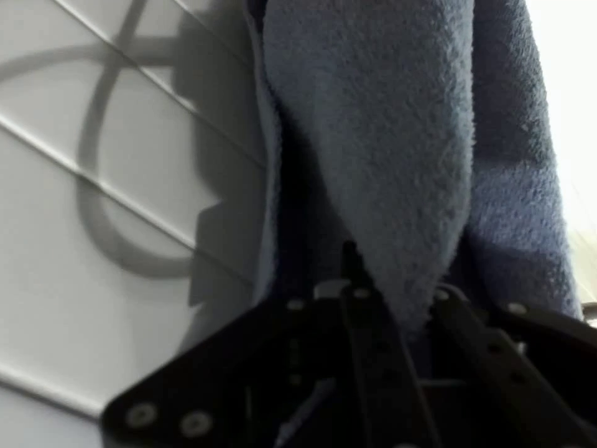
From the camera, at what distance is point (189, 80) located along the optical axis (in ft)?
0.760

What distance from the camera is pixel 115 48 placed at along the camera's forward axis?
20.3 cm

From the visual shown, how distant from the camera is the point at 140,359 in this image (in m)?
0.150

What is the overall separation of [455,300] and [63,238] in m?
0.123

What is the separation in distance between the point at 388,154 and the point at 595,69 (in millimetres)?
1364

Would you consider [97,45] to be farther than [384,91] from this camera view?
Yes

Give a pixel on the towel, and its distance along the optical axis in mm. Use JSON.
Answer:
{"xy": [386, 112], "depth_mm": 146}

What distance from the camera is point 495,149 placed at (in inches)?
7.16

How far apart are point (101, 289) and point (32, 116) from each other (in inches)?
2.60

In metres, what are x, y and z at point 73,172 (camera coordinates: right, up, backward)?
(-0.080, 0.018, -0.161)

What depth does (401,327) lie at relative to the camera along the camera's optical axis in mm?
117

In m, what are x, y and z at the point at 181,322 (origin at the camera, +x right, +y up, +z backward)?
(-0.043, -0.036, -0.168)

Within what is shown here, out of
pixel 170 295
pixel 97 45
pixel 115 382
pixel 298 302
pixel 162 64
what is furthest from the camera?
pixel 162 64

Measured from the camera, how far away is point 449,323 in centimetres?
11.0

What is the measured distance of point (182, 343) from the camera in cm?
16.5

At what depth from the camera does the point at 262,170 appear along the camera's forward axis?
244 mm

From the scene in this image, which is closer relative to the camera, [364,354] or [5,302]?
[364,354]

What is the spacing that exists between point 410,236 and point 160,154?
4.62 inches
